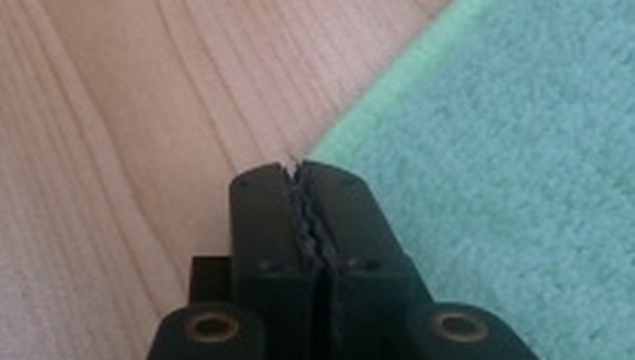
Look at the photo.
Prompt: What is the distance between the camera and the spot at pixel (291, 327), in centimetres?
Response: Roughly 7.7 cm

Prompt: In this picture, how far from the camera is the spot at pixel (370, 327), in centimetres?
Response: Roughly 7.6 cm

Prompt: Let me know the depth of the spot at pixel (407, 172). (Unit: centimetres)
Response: Roughly 12.3 cm

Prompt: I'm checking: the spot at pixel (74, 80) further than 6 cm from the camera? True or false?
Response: True

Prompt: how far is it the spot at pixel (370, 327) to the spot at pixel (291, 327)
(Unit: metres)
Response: Roughly 0.009 m

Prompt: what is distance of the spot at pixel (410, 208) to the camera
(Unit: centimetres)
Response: Roughly 11.3 cm

